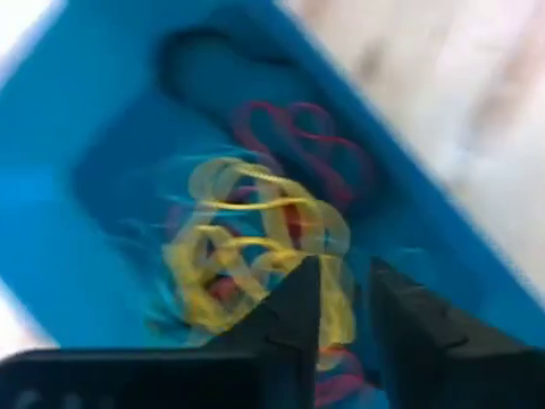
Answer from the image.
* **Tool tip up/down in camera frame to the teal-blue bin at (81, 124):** up
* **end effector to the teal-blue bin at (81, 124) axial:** 130 mm
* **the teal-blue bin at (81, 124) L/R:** left
